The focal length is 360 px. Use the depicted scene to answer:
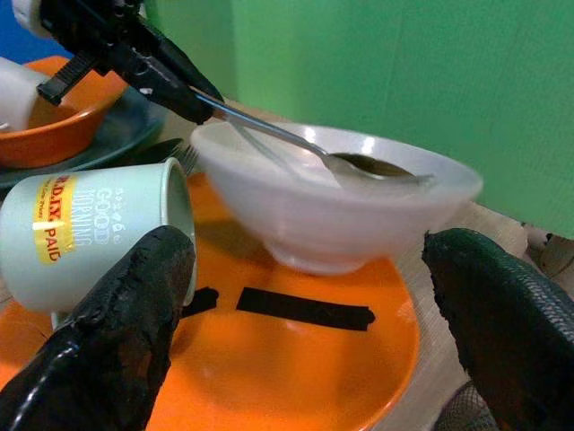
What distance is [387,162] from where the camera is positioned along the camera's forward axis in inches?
9.25

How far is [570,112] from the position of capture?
0.227 metres

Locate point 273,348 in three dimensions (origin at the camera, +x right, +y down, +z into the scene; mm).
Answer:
(-7, 71, 190)

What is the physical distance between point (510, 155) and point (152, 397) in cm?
28.2

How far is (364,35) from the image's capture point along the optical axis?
0.991 feet

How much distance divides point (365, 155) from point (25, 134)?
25.3 centimetres

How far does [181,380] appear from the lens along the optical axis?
177 mm

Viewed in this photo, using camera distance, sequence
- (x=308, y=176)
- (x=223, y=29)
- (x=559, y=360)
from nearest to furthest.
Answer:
(x=559, y=360), (x=308, y=176), (x=223, y=29)

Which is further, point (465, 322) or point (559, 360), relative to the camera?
point (465, 322)

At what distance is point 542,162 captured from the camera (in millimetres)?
251

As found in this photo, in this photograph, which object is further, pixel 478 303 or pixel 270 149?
pixel 270 149

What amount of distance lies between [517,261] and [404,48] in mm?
255

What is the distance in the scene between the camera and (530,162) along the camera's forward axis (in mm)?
256

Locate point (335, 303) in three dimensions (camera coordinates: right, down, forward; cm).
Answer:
(2.8, 5.2, 20.9)

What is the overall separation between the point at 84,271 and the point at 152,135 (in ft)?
0.652

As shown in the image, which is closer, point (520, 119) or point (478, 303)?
point (478, 303)

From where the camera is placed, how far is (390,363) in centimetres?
17.6

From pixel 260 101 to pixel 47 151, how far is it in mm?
230

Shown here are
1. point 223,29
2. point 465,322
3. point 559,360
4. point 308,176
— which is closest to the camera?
point 559,360

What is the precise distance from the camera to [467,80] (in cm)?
26.1

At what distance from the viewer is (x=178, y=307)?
0.085 meters

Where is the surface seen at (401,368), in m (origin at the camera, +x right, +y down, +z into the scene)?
(0.055, 0.074, 0.173)
